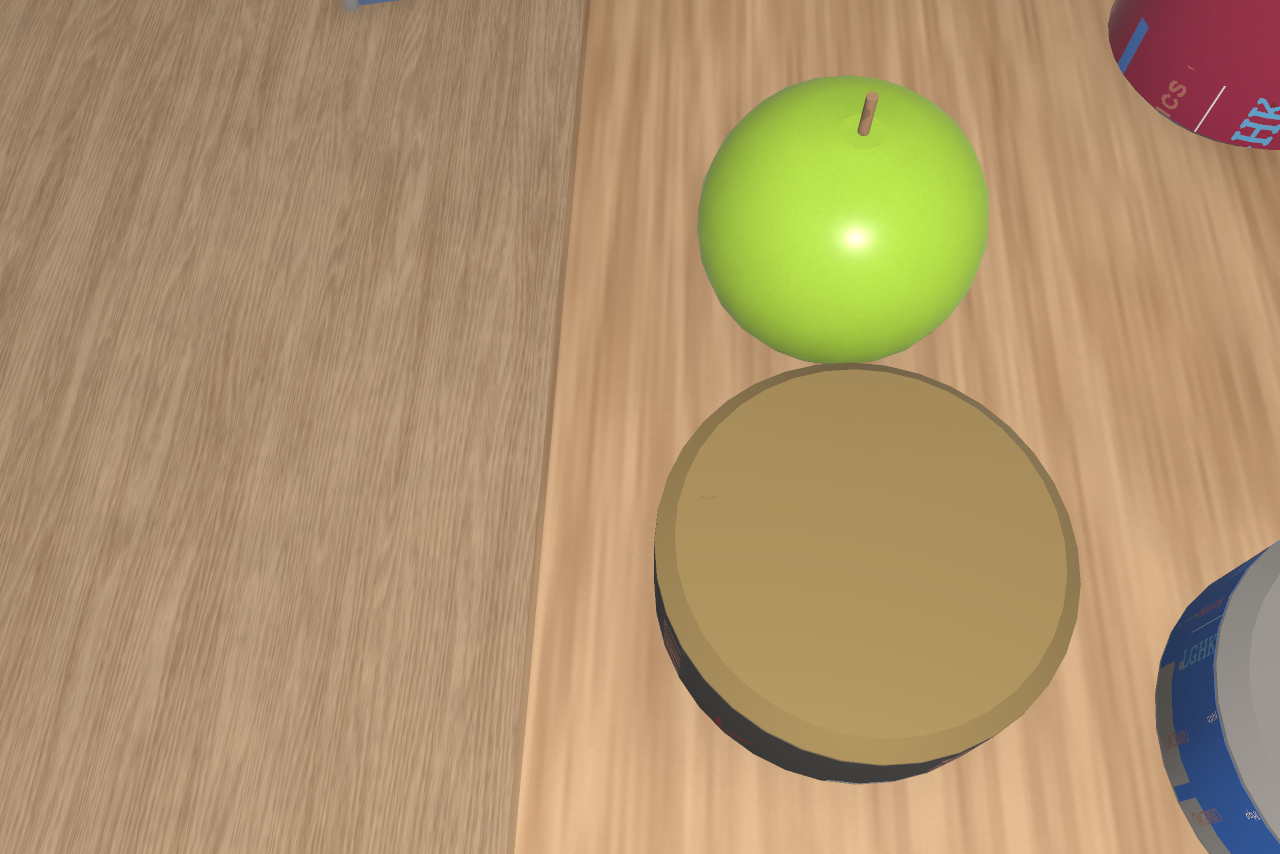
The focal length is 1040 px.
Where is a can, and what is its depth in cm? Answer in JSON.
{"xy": [862, 572], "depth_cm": 20.2}
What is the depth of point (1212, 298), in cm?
27.0
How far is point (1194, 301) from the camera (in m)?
0.270
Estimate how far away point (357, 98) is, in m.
1.335
